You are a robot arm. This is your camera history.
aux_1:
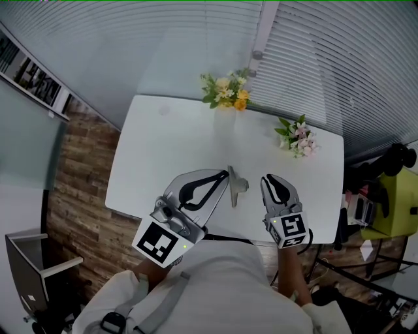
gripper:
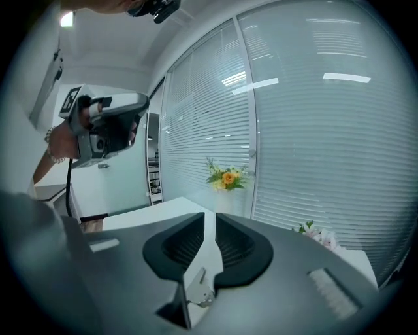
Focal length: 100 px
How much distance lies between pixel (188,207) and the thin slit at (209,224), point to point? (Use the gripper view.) 22.3 cm
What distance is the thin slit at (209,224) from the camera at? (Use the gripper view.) 48.7 cm
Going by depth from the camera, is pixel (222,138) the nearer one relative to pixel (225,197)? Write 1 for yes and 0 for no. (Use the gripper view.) 0
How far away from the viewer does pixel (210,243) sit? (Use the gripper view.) 35.4 cm
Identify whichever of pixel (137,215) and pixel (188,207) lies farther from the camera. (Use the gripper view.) pixel (188,207)
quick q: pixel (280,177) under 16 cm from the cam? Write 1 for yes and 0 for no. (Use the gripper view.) 0
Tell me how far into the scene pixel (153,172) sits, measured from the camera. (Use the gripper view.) 215.9 cm
